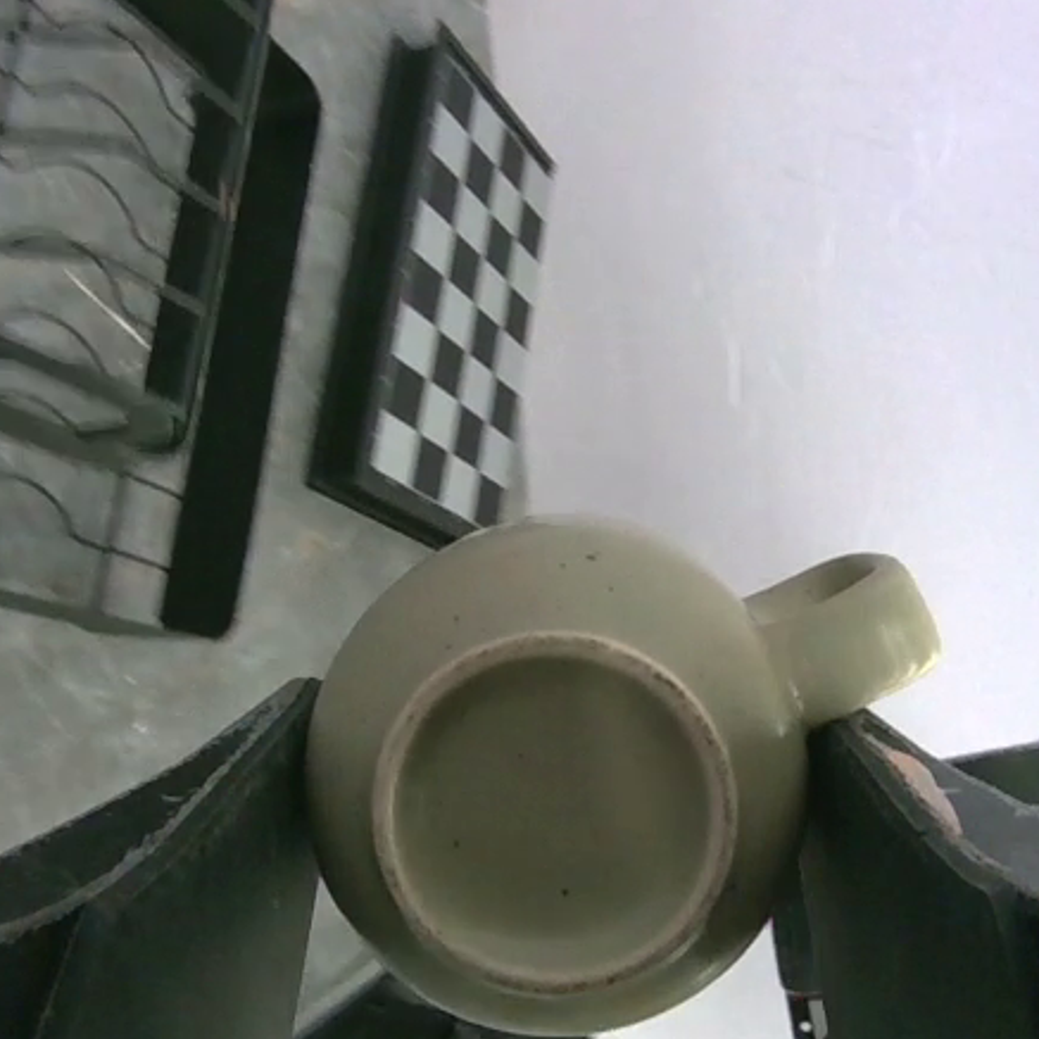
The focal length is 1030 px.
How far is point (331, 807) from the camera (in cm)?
11.8
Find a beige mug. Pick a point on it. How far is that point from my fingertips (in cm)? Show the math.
Where the fingertips would meet: pixel (559, 696), depth ≈ 14.9 cm
Beige mug: pixel (552, 778), depth ≈ 11.2 cm
Forward = object depth − fingertip depth = 11.2 − 14.9 = -3.7 cm
Right of the fingertips ≈ 0.0 cm
Down from the fingertips ≈ 0.4 cm
Straight-line distance = √(forward² + right² + down²) = √((-3.7)² + 0.0² + 0.4²) = 3.7 cm
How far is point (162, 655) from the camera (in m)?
0.51
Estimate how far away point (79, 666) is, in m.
0.47
